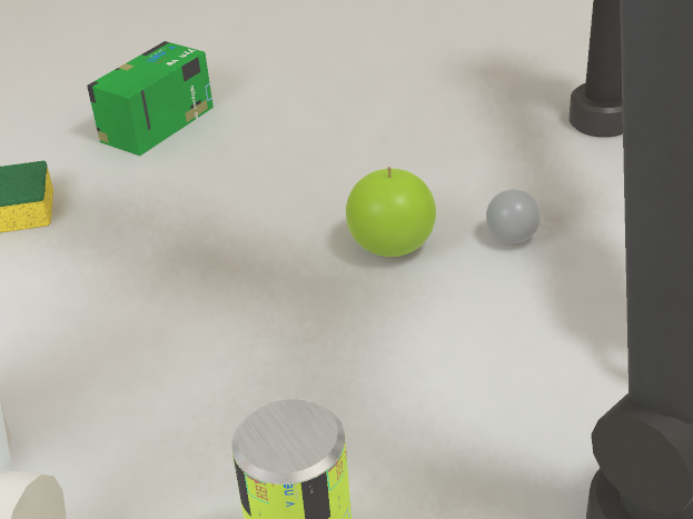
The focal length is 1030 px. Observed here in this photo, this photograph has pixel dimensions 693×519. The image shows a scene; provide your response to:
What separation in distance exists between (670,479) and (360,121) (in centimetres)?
63.9

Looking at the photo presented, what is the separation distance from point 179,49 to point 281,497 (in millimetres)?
688

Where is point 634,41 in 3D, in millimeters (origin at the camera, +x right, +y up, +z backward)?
(135, 102, -484)

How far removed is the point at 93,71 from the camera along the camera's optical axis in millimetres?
1272

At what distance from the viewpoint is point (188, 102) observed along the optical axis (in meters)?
1.141

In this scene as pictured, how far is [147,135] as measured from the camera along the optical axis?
3.612 ft

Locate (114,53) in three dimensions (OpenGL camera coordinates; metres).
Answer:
(-0.294, 0.260, -1.310)

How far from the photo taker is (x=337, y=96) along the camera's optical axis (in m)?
1.188

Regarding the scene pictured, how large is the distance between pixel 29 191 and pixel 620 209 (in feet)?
1.845

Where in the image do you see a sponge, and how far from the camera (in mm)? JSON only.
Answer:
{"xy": [7, 198], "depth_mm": 983}

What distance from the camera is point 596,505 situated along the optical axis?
0.655 meters

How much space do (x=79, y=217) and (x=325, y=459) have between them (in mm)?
522

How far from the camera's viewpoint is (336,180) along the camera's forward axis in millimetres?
1043

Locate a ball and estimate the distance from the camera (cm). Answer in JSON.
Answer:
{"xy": [513, 216], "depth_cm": 90.9}

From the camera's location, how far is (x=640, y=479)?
0.605m

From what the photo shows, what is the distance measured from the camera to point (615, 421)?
0.598 meters

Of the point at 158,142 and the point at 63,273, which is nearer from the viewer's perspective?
the point at 63,273

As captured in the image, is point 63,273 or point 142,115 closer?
point 63,273

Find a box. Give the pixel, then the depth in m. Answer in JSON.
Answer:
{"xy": [150, 97], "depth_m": 1.088}
